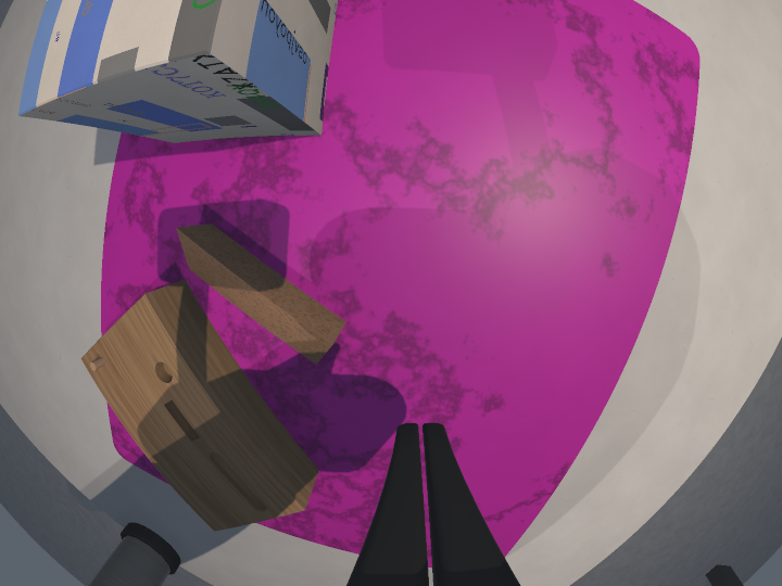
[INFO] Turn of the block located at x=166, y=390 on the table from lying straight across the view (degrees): 59
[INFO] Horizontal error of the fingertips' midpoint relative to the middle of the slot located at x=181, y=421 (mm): 170
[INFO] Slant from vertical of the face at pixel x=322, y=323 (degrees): 0
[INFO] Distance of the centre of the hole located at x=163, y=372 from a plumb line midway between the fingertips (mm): 164
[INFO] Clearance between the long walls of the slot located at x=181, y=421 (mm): 11
